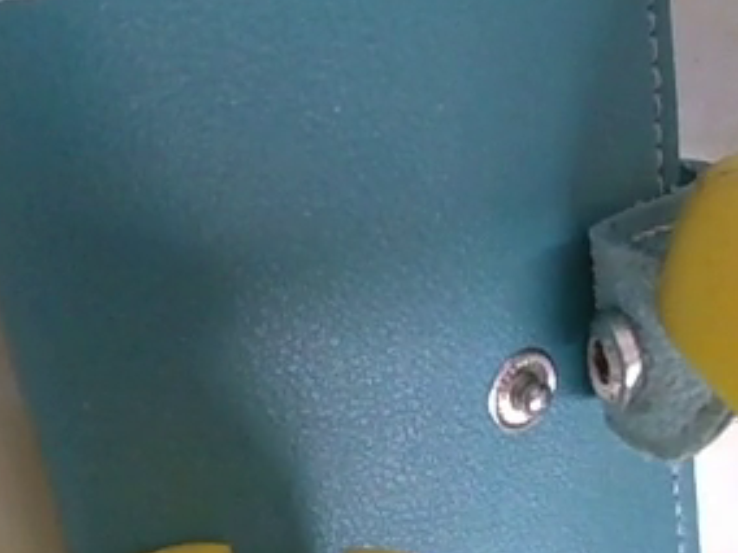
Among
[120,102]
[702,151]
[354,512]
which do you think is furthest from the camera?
[702,151]

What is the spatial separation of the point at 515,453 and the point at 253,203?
0.04m

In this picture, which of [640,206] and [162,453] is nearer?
[162,453]

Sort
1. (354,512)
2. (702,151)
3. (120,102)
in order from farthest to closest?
1. (702,151)
2. (354,512)
3. (120,102)

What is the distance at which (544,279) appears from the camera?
106 mm

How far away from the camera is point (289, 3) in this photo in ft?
0.27

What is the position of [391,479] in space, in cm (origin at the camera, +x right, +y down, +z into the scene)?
(0.2, 2.0, 10.1)

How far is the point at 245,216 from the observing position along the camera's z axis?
8.5 centimetres

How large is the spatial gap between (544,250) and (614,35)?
0.074 ft

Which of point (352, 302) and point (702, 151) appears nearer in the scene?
point (352, 302)

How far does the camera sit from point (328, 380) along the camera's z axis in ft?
0.31

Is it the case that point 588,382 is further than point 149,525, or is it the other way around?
point 588,382

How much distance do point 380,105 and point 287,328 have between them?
21 millimetres

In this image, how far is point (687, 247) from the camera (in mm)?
91

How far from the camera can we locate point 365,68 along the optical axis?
0.09 m

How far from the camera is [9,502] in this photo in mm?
91

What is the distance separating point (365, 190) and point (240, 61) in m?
0.02

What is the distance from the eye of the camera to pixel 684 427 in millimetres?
103

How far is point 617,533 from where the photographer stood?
0.405 ft

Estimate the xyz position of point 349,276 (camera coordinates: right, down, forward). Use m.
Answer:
(-0.002, 0.000, 0.092)

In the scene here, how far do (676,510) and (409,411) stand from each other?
4.7 cm

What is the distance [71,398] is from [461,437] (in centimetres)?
4.1

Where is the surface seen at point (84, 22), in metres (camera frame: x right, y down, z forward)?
(-0.021, -0.019, 0.073)
